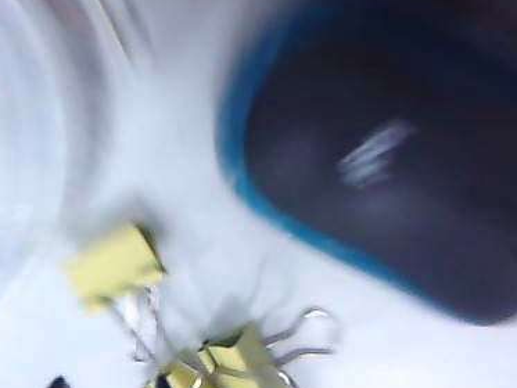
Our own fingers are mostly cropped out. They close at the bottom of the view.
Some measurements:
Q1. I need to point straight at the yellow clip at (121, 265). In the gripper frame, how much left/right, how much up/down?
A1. Left: 0.7 cm, down: 3.9 cm

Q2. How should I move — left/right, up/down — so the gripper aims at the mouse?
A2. Right: 5.4 cm, up: 1.4 cm

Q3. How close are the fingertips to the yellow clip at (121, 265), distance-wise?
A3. 7.8 cm

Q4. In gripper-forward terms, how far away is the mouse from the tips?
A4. 4.3 cm

